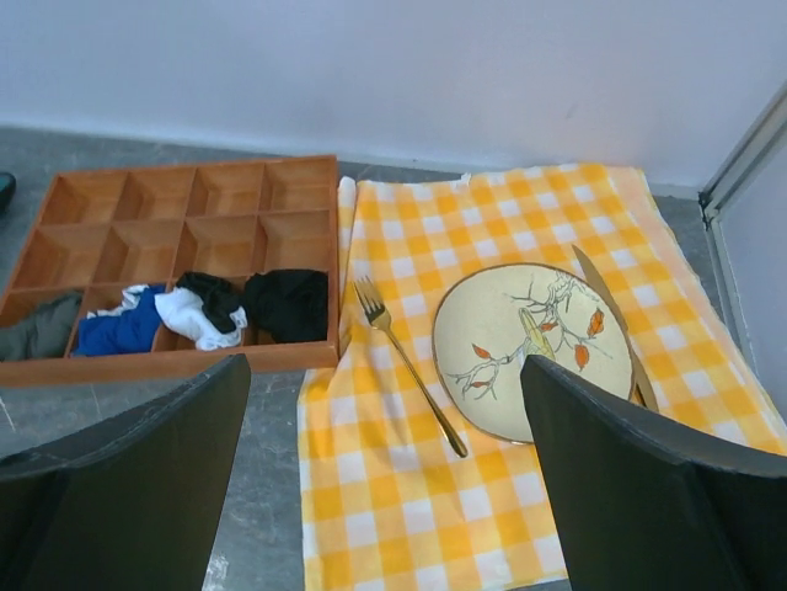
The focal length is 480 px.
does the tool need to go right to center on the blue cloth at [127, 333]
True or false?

False

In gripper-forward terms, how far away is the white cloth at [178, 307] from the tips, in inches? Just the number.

8.6

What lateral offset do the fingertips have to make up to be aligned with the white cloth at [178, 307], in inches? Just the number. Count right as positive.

-8.1

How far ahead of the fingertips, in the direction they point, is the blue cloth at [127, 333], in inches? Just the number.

7.7

